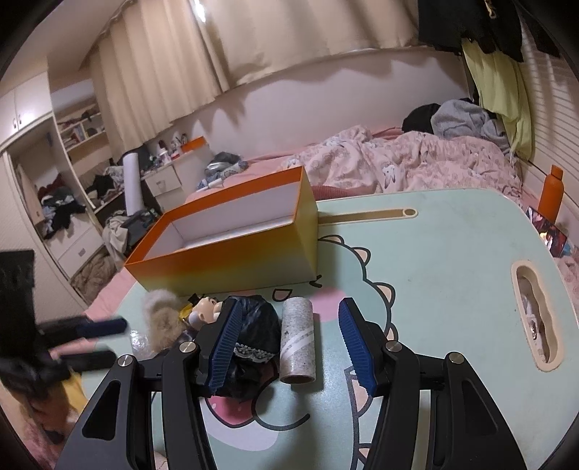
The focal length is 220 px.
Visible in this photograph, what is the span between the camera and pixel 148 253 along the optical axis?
0.285 m

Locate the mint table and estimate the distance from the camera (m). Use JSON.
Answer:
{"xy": [434, 275], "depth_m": 0.168}

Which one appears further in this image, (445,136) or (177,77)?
(177,77)

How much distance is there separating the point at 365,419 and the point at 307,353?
0.202 feet

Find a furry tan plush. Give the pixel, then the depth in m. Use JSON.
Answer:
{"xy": [161, 320], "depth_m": 0.182}

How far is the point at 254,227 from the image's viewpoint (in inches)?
12.82

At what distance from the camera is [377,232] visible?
0.232 metres

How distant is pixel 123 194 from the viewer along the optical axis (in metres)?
1.570

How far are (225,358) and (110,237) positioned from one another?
6.262 feet

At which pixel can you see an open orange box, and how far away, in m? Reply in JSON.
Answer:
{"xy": [232, 250], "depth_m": 0.195}

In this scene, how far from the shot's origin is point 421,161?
2.338 feet

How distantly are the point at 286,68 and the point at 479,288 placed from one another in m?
1.311

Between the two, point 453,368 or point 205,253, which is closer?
point 453,368

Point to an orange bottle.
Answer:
(550,192)

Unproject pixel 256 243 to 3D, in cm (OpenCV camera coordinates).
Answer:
(-2.8, -0.2, 18.7)

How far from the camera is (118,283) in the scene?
78.6 centimetres

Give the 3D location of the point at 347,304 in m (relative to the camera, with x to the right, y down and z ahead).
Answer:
(0.028, 0.029, 0.106)

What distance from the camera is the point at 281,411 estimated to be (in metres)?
0.124

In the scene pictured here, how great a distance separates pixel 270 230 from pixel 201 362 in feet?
0.402

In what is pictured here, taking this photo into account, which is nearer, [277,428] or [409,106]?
[277,428]

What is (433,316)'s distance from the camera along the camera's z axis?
14.2 cm

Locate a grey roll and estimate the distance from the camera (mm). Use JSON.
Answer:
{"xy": [298, 340], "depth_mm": 139}

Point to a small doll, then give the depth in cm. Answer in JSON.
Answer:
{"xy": [205, 309], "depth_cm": 18.3}
